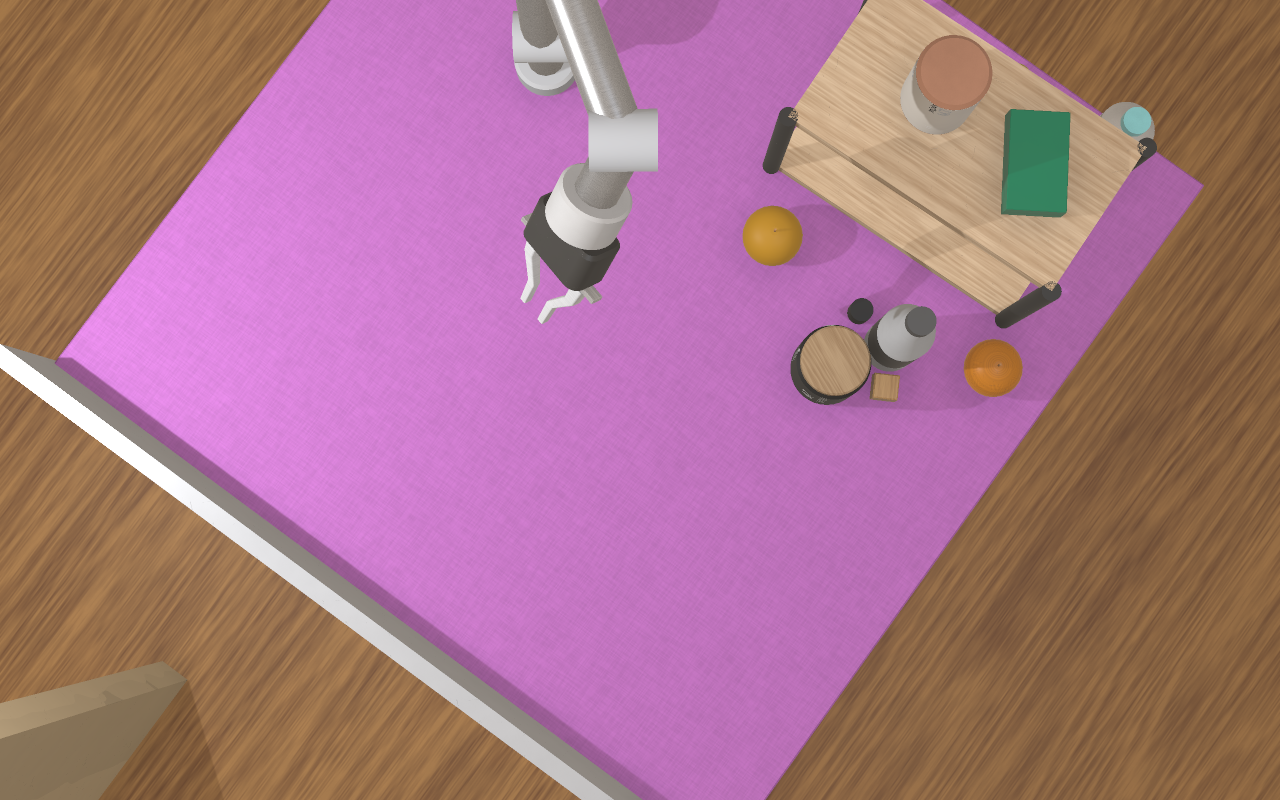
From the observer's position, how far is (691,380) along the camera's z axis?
198.7 cm

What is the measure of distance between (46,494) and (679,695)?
1.14m

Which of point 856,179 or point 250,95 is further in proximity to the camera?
point 250,95

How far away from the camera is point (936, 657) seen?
256.5 centimetres

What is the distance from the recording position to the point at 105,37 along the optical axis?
264.0cm

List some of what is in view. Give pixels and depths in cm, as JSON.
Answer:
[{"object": "bottle", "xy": [901, 336], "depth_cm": 181.3}, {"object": "cap", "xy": [860, 311], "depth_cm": 196.4}]

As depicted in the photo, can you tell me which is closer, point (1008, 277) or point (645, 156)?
point (645, 156)

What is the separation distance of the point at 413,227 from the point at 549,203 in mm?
437

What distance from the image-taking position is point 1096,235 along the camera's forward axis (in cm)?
200.0

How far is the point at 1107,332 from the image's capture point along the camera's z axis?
8.542 ft

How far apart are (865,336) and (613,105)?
22.78 inches

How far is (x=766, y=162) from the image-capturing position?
1.97 meters

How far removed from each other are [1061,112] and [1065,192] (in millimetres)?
82

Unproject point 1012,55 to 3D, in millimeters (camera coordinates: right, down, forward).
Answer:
(435, -402, 2017)

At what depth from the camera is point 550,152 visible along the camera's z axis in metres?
2.01

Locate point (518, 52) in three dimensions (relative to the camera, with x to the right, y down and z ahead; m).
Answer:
(-0.132, -0.379, 1.882)

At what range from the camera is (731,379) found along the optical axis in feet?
6.52

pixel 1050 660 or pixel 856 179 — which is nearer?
pixel 856 179
